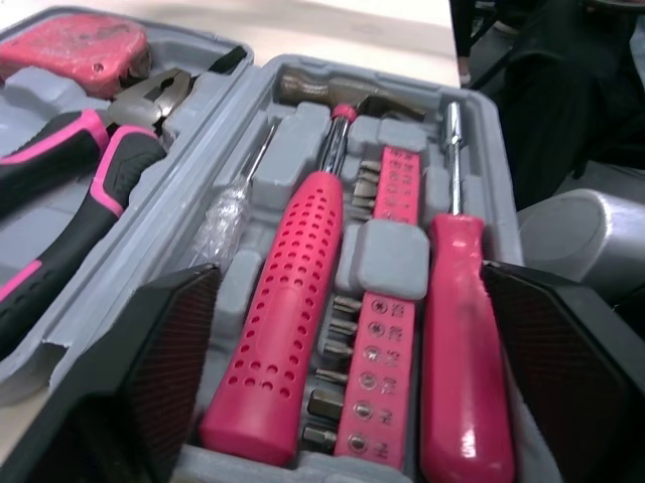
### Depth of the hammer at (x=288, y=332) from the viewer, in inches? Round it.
4 in.

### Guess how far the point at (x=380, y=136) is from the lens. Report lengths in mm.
176 mm.

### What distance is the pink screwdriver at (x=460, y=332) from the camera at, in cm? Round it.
11 cm.

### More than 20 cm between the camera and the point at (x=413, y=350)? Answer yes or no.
No.

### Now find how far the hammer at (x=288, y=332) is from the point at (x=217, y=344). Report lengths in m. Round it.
0.02 m.

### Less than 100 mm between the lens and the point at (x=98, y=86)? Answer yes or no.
No.

